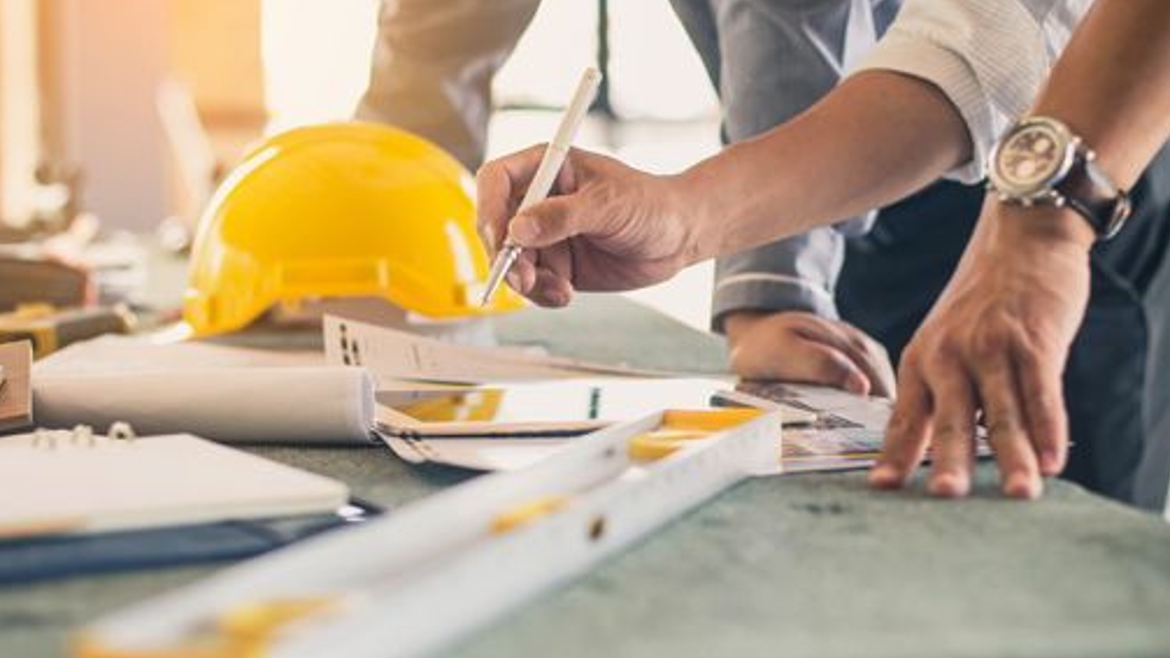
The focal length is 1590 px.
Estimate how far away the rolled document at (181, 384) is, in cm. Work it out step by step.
Edge pixels: (32, 375), (373, 408)
True size ≈ 21.7 cm
Apparent size = sqrt((373 - 32)^2 + (408 - 375)^2) = 343 px
Depth = focal length * true size / apparent size = 1590 * 21.7 / 343 = 100.6 cm
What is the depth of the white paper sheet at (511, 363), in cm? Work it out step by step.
Edge pixels: (322, 323), (658, 378)
True size ≈ 28.5 cm
Apparent size = sqrt((658 - 322)^2 + (378 - 323)^2) = 340 px
Depth = focal length * true size / apparent size = 1590 * 28.5 / 340 = 133.3 cm
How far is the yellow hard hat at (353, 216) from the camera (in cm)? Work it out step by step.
Edge pixels: (183, 319), (516, 296)
True size ≈ 33.0 cm
Apparent size = sqrt((516 - 183)^2 + (319 - 296)^2) = 334 px
Depth = focal length * true size / apparent size = 1590 * 33.0 / 334 = 157.1 cm
